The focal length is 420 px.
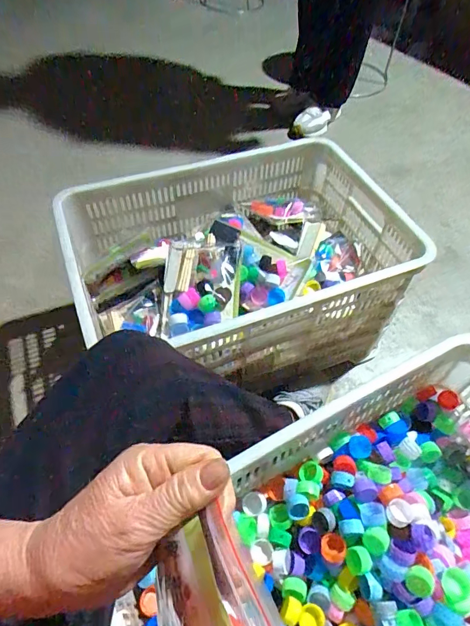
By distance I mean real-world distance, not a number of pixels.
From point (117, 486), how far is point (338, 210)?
80.8 centimetres

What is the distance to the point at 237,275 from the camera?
758 mm

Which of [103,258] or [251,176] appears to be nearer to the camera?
[103,258]

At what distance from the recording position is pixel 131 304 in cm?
78.1

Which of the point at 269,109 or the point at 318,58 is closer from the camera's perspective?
the point at 318,58

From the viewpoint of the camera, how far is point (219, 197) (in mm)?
915

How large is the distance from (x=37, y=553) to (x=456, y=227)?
1356 mm

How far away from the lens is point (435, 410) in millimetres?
687

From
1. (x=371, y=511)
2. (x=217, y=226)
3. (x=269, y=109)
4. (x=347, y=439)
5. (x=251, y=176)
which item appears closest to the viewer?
(x=371, y=511)

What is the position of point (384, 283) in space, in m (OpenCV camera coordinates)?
(0.248, -0.050, 0.694)

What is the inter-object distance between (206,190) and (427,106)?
3.723 feet

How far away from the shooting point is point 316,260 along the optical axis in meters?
0.799

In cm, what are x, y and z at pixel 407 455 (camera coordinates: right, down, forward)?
(26.5, 21.9, 64.3)

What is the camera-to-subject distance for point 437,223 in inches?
50.55

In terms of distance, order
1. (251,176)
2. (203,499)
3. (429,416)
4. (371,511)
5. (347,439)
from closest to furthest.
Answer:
1. (203,499)
2. (371,511)
3. (347,439)
4. (429,416)
5. (251,176)

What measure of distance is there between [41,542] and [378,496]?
477 millimetres

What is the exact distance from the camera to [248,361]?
28.92 inches

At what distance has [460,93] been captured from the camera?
155.6 cm

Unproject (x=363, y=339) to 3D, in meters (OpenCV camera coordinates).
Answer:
(0.265, 0.054, 0.863)

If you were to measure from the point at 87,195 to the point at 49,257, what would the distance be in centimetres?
48.1

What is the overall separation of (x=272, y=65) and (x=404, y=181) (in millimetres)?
905

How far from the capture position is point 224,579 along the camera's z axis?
0.677ft

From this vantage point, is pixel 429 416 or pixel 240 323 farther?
pixel 429 416
